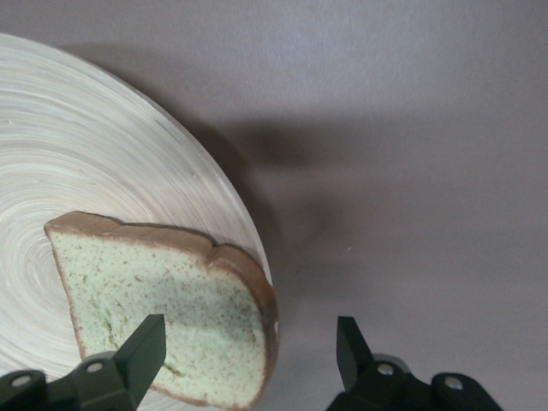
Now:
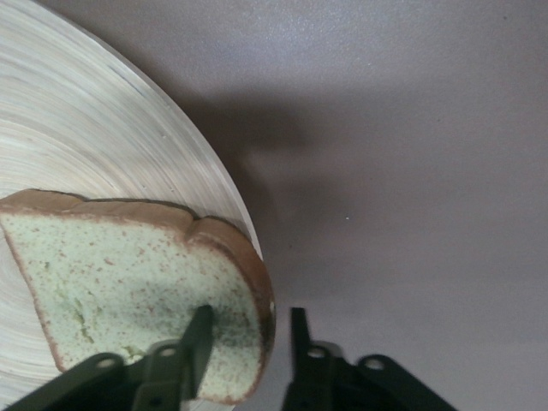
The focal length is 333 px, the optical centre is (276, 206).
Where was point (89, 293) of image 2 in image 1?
[118, 304]
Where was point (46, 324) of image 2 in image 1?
[78, 329]
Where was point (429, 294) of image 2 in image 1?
[420, 318]
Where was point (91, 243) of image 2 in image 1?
[124, 262]
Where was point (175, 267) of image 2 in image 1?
[194, 287]
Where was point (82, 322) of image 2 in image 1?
[110, 330]
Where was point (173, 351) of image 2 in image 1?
on the gripper
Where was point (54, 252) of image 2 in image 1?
[92, 267]
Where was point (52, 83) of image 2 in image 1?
[105, 128]
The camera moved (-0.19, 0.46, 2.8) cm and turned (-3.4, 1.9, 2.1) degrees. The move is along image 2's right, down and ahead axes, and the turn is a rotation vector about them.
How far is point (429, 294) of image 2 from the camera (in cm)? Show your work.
Same point in image 1: (420, 318)
Lens distortion: small
Without the rotation = (420, 318) rotated by (3.4, -1.9, -2.1) degrees = (408, 290)
Shift in x = 408 - 429 = -21 px
Pixels from centre = 408 - 276 = 132 px
Depth = (focal length · move right - pixels from centre · move ahead) / shift = (333 · (-0.19) - 132 · 2.8) / (-21) = (-63.27 - 369.6) / (-21) = -432.87 / (-21) = 20.6 cm
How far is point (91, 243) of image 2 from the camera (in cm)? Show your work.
Same point in image 1: (124, 262)
Lens distortion: small
Without the rotation = (124, 262) rotated by (3.4, -1.9, -2.1) degrees = (114, 248)
Shift in x = 114 - 91 = 23 px
Pixels from centre = 114 - 276 = -162 px
Depth = (focal length · move right - pixels from centre · move ahead) / shift = (333 · (-0.19) - (-162) · 2.8) / 23 = (-63.27 - (-453.6)) / 23 = 390.33 / 23 = 17.0 cm
